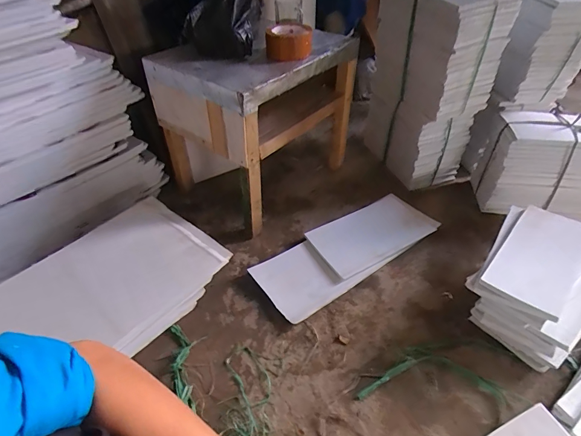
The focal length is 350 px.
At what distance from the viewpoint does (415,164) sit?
3.203ft

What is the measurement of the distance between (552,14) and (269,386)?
38.83 inches

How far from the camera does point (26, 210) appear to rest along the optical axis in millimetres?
767

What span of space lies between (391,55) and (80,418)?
99.6 cm

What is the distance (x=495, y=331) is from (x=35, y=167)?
990mm

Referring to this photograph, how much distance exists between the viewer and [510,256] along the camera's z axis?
2.201 feet

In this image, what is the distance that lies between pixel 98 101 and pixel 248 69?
14.90 inches

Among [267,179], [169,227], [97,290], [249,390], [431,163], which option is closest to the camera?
[249,390]

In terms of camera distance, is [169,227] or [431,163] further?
[431,163]

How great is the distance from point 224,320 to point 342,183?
543 millimetres

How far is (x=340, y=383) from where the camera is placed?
0.640m

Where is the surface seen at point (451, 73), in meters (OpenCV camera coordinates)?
(0.364, -0.326, 0.802)

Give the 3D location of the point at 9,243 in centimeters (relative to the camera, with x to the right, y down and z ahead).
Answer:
(-59.7, 5.5, 75.4)

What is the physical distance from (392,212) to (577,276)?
393 mm

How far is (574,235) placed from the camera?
2.295 feet

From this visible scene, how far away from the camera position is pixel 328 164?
112.7 cm

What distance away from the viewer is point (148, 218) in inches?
31.63

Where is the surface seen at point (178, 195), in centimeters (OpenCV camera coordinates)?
(-32.2, -6.5, 101.8)

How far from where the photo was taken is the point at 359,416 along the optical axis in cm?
59.4

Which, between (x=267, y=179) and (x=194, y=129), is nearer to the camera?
(x=194, y=129)

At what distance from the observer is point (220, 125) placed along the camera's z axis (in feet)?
2.516

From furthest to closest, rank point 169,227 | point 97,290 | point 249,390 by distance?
1. point 169,227
2. point 97,290
3. point 249,390

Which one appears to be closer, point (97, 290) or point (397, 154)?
point (97, 290)
